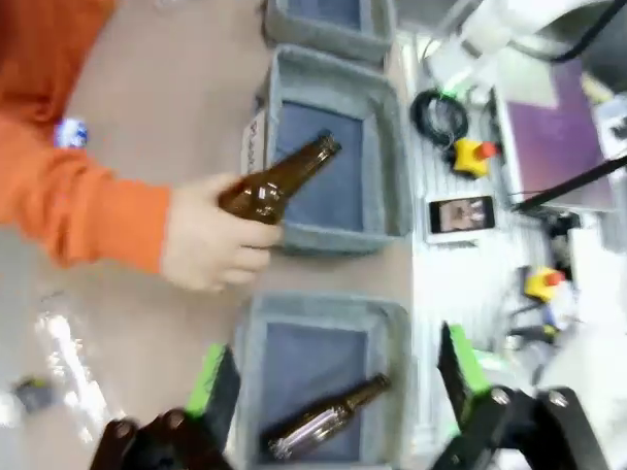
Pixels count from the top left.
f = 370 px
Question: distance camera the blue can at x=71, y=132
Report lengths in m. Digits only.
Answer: 0.438

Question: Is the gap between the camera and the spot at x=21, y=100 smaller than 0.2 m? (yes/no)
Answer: No.

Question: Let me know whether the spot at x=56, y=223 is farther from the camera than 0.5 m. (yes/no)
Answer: No.

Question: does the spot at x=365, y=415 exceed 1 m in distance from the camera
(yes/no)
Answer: No.

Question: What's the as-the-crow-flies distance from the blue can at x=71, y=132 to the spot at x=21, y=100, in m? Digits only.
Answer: 0.189

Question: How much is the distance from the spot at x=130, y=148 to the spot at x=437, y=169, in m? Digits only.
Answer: 0.654

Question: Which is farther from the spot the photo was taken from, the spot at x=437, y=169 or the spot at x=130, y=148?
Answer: spot at x=437, y=169

